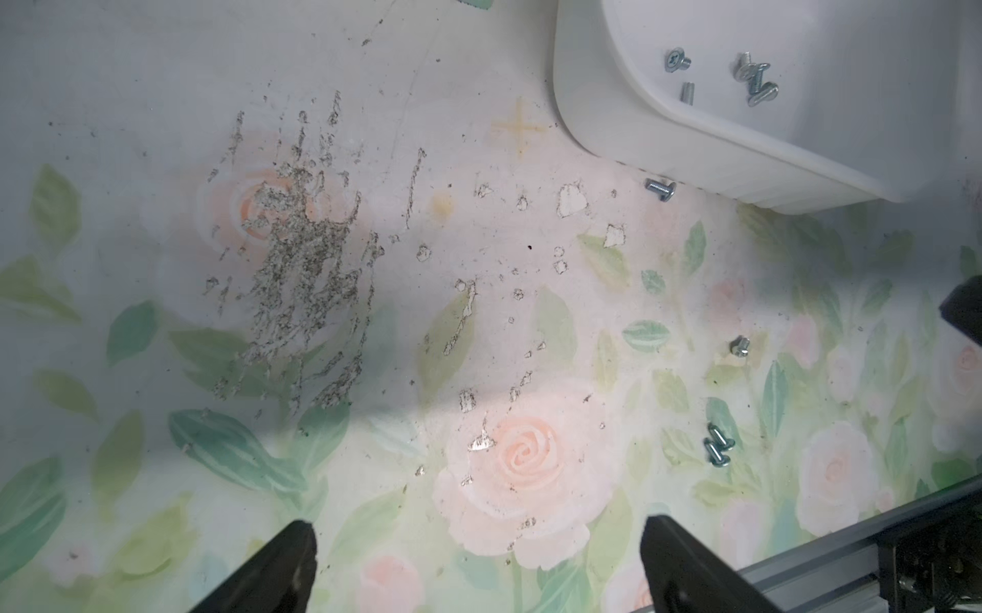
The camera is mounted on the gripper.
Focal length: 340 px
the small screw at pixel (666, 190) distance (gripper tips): 21.6 cm
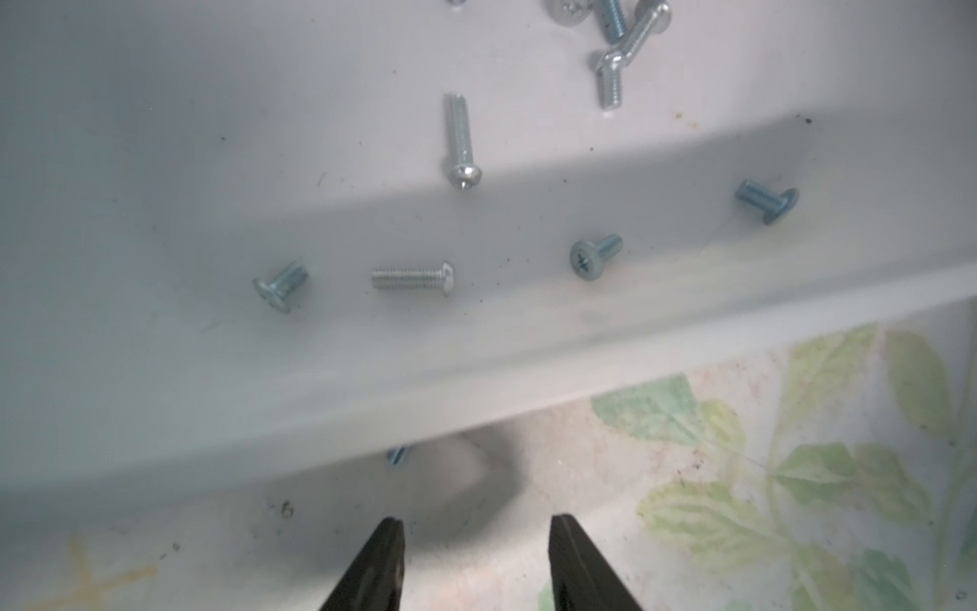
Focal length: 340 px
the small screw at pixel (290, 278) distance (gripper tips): 8.2 cm
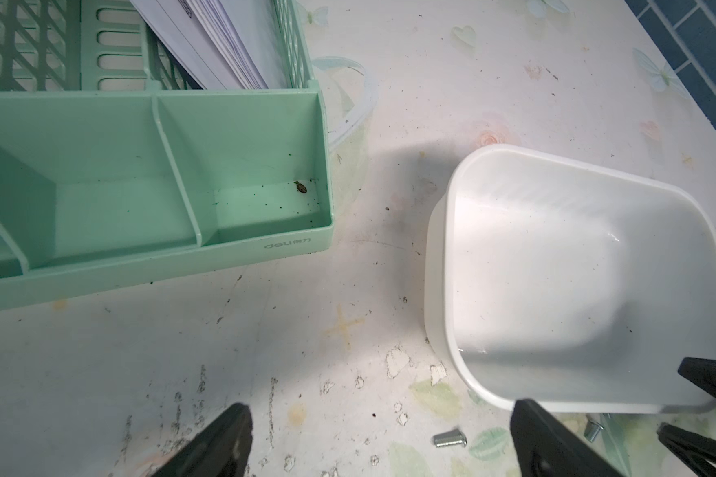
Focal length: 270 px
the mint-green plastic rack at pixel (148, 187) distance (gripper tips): 20.3 cm
